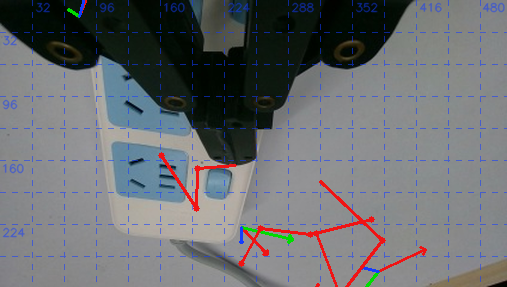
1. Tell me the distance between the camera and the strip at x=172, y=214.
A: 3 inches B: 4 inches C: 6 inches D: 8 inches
C
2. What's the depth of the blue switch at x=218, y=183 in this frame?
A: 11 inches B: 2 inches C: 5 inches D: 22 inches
C
